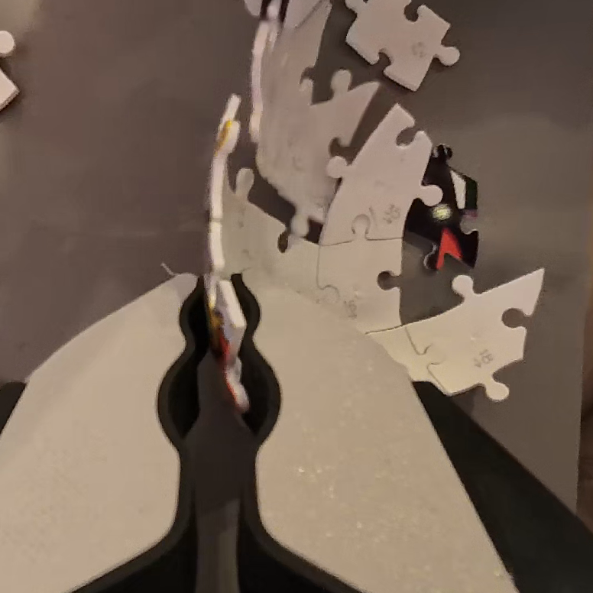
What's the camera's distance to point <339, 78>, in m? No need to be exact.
0.19 m.
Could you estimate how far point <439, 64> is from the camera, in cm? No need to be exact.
21 cm.
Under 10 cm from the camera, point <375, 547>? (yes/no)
Yes.
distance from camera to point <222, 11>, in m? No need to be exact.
0.18 m.
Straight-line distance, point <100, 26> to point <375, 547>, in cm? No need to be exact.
15 cm.
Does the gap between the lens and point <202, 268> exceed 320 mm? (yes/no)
No.
